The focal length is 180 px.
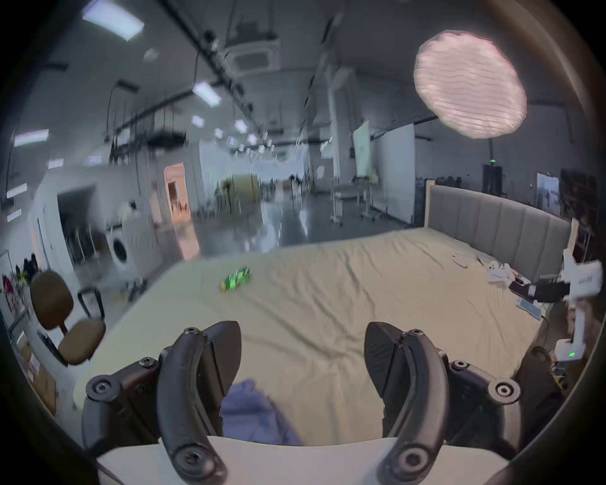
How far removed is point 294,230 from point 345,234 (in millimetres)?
985

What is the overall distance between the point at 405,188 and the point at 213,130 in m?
7.217

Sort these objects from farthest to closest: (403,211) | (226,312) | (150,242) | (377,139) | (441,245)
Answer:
(377,139) > (403,211) > (150,242) > (441,245) > (226,312)

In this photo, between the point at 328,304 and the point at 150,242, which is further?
the point at 150,242

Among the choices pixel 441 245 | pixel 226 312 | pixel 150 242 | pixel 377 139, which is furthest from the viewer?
pixel 377 139

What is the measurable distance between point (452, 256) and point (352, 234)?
2038mm

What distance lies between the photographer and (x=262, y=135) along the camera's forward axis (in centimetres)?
649.4

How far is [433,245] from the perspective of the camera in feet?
3.125

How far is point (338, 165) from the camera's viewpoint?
571.9 cm

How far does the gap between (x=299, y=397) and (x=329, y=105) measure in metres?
8.262

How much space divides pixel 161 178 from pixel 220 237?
5169 mm

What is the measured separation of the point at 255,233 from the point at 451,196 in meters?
3.196

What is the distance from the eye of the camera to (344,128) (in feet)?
17.410

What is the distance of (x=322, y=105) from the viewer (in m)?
6.006

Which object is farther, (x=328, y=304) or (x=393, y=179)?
(x=393, y=179)

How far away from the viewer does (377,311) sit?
0.541 meters

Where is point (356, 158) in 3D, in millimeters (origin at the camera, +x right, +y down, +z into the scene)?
(1423, -2251, 4330)

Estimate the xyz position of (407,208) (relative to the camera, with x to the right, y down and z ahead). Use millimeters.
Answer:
(1889, -635, 2865)

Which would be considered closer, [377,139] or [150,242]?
[150,242]

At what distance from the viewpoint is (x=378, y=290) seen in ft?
2.110

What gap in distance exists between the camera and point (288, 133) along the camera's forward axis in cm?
675.5

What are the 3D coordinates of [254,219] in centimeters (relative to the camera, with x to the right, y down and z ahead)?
(-131.5, -64.4, 466.6)

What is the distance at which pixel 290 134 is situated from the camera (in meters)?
6.773
